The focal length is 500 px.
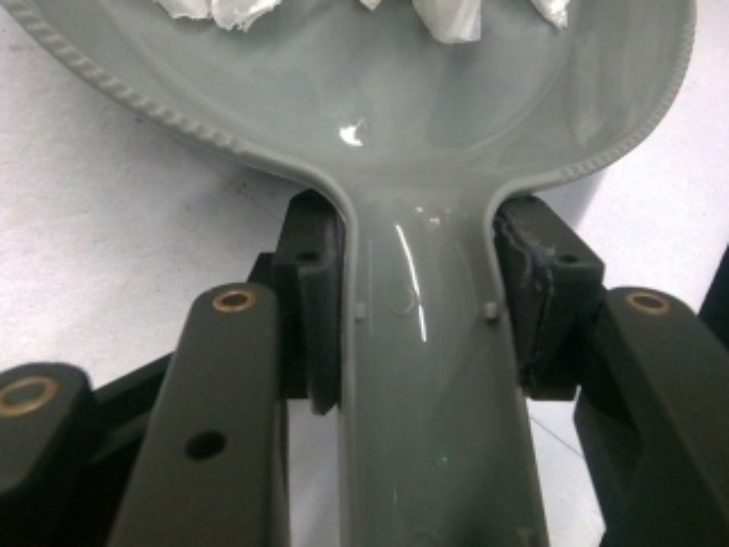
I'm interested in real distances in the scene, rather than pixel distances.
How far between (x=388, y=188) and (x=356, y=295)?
2.5cm

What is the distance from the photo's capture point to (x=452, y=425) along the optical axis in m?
0.080

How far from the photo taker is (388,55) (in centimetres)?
13.0

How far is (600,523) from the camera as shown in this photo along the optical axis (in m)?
0.124

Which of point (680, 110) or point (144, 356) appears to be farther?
point (680, 110)

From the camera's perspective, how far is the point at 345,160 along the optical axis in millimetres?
118

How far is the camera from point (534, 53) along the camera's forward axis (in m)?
0.141

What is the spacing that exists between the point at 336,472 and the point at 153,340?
0.050 m

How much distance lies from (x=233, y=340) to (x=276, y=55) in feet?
0.271

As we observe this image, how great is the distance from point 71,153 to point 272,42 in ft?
0.177

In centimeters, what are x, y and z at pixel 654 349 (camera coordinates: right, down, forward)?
(3.9, 1.0, 6.5)

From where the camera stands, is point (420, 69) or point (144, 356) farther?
point (420, 69)

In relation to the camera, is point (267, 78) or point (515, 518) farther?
point (267, 78)

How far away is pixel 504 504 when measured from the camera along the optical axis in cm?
7.4

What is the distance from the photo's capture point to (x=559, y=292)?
78 millimetres

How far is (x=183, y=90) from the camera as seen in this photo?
11.1cm

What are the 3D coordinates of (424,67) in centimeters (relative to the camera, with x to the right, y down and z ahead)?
(1.6, -5.5, 13.2)

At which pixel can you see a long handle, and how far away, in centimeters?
[433,388], 8.3 centimeters
